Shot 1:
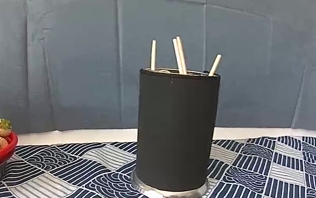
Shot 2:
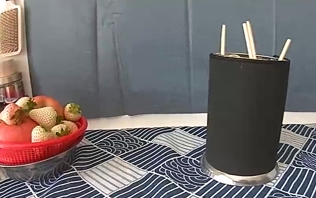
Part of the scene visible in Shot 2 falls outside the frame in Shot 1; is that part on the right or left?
left
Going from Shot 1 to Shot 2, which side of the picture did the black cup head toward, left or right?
right
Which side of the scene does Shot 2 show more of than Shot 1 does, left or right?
left
